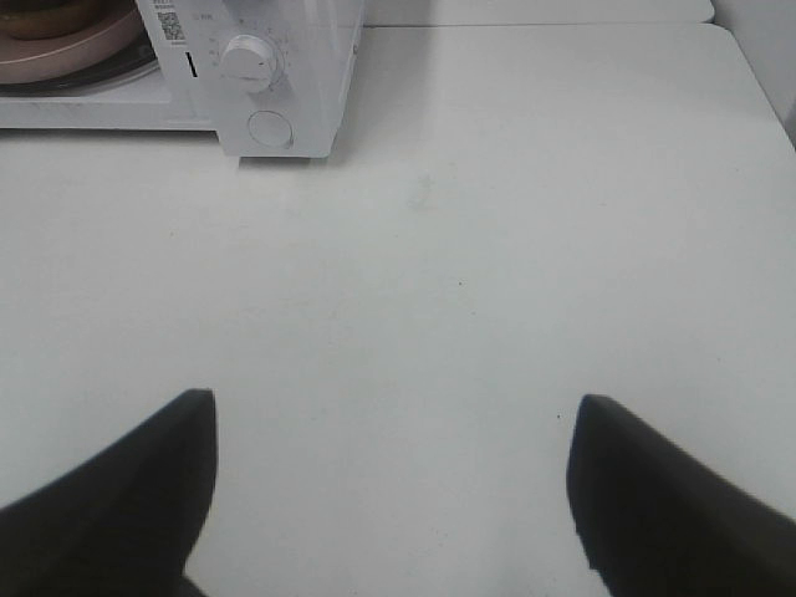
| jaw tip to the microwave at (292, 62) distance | 38.7 cm. |
